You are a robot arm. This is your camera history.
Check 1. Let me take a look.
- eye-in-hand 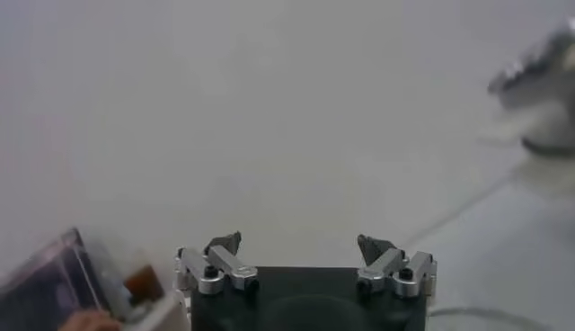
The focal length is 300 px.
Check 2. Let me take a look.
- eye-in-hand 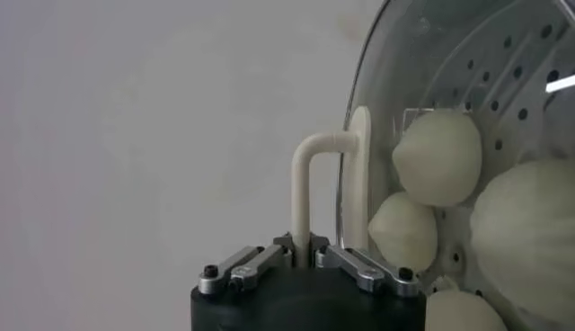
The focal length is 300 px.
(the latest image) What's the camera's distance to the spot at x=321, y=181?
543 mm or so.
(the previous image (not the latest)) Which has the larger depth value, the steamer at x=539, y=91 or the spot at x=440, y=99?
The spot at x=440, y=99 is the farther one.
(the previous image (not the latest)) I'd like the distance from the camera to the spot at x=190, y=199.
Maybe 681 mm.
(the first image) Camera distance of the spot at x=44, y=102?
About 701 mm from the camera.
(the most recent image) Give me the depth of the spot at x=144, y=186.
Estimated at 507 mm.
